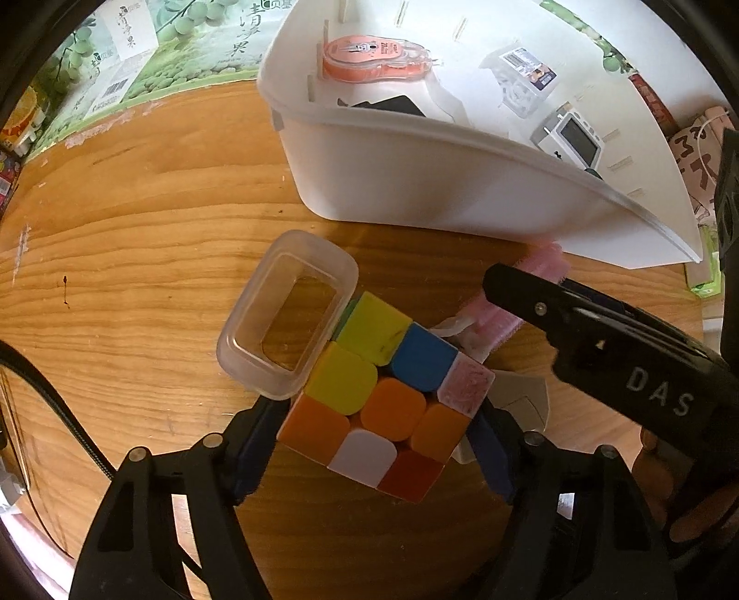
<question>How far away does pixel (497, 332) sit from the point where this was shot?</question>
<answer>about 12.6 cm</answer>
<question>Camera-wise, pixel (240, 348) or pixel (393, 209), which is closer?</question>
<answer>pixel (240, 348)</answer>
<question>How far from pixel (497, 332) is pixel (393, 209)?</question>
<answer>about 7.5 cm</answer>
<question>Quick one: depth of pixel (381, 383)?</question>
<answer>about 8.2 cm</answer>
<question>I need to know: is pixel (428, 360) over 10 cm from the camera?</question>
<answer>no</answer>
<question>Taking 30 cm as the threshold, is pixel (250, 126) beyond it from the camera?</question>
<answer>no</answer>
<question>How far from pixel (428, 360) is pixel (240, 348)?</question>
<answer>about 5.6 cm</answer>
